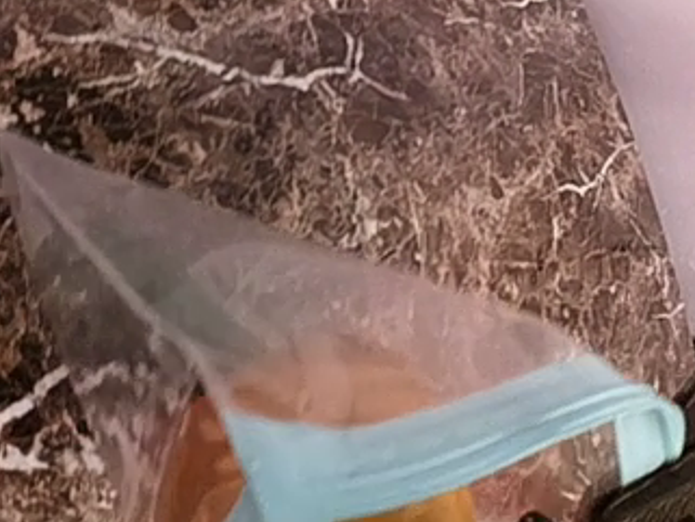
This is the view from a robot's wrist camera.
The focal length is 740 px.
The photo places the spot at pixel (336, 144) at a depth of 391 mm.
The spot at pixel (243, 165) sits 343 mm from the camera.
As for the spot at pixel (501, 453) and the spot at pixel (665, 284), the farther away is the spot at pixel (665, 284).
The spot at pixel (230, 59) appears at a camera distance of 351 mm.
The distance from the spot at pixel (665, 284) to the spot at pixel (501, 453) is 647 mm.
